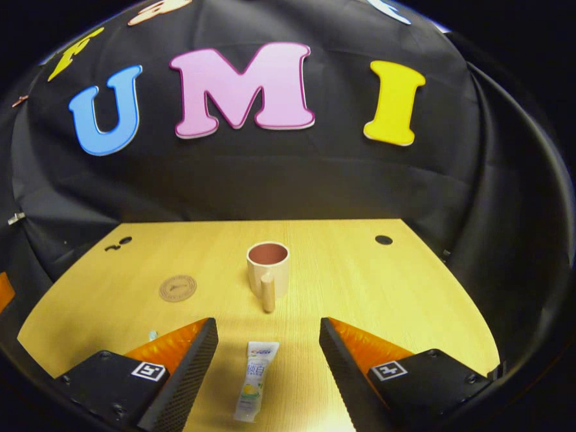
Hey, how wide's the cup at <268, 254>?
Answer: The cup at <268, 254> measures 2.8 inches across.
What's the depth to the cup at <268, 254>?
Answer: The range from the camera to the cup at <268, 254> is 16.2 inches.
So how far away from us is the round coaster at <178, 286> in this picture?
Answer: Looking through the camera, the round coaster at <178, 286> is about 16.8 inches away.
